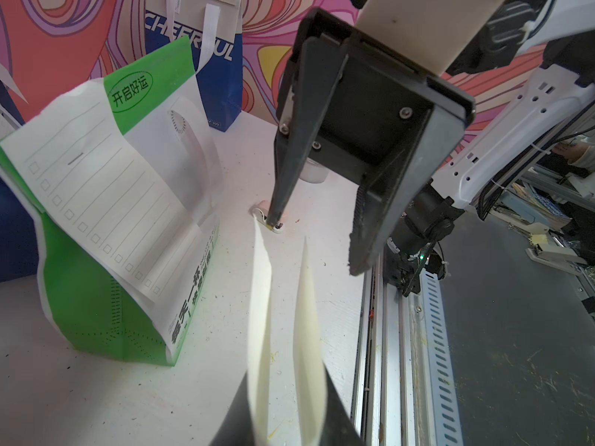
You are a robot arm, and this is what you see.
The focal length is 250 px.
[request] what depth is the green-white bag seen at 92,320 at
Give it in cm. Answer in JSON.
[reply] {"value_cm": 21.8}
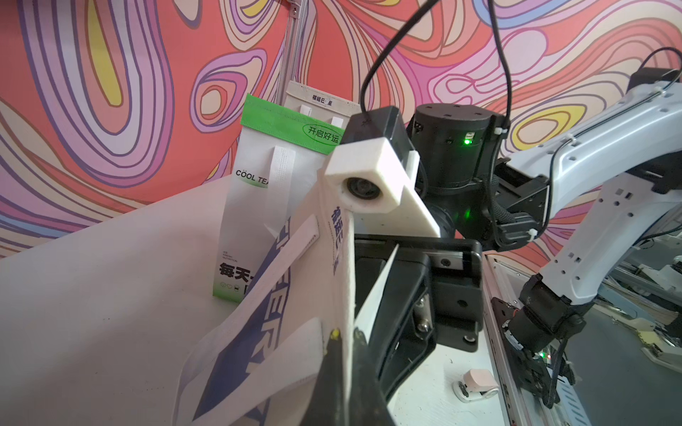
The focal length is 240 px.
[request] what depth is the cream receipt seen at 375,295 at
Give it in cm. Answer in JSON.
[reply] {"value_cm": 12.9}
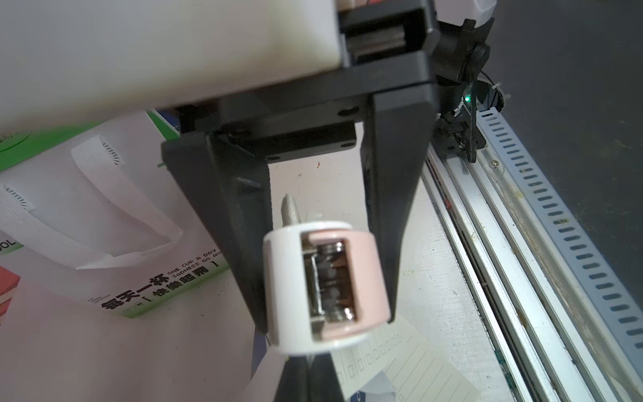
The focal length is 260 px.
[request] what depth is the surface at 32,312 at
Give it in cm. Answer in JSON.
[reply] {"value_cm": 39.8}
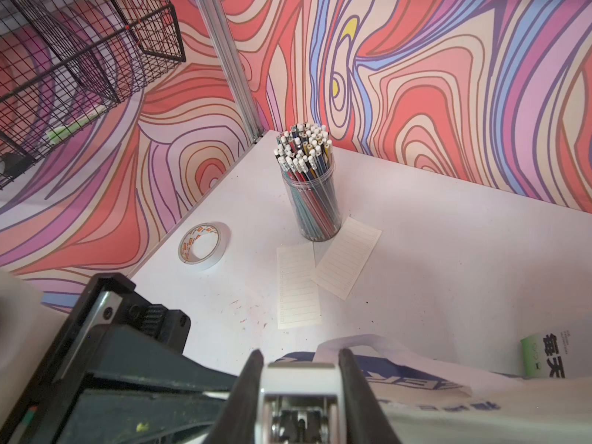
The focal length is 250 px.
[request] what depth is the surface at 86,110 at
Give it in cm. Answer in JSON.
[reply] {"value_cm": 42.5}
